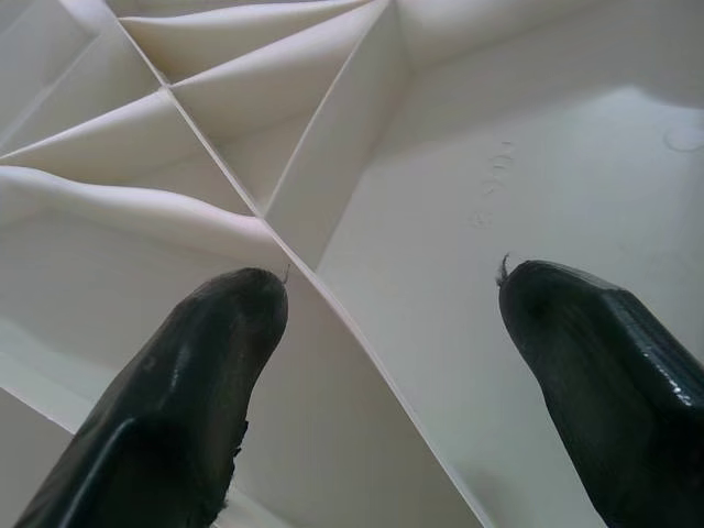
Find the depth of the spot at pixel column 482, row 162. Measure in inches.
7.2 inches
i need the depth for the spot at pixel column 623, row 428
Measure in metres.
0.062 metres
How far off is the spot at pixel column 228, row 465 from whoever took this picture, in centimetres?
7.3 centimetres
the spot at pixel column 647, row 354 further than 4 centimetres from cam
yes
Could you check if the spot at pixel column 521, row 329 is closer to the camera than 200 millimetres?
yes
